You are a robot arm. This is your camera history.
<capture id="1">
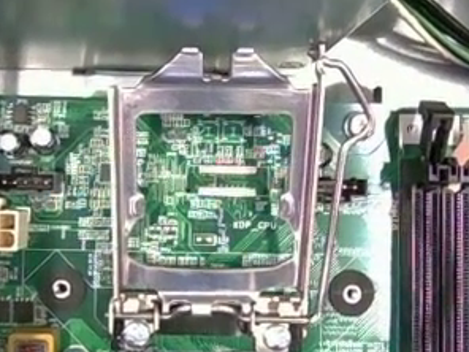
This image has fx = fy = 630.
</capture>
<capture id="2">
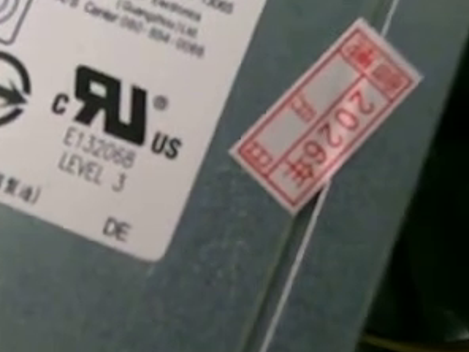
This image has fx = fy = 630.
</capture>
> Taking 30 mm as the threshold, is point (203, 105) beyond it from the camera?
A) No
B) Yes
B
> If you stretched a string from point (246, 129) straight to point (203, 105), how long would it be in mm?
4 mm
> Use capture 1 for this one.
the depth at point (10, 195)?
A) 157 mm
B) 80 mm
A
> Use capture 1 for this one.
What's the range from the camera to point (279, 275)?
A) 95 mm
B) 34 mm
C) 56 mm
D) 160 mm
D
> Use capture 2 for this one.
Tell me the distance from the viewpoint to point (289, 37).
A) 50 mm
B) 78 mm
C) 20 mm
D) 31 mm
A
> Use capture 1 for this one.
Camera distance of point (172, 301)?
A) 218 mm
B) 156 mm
B
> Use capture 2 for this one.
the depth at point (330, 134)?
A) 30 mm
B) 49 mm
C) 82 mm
B
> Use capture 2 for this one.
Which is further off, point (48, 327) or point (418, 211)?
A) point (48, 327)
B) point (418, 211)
B
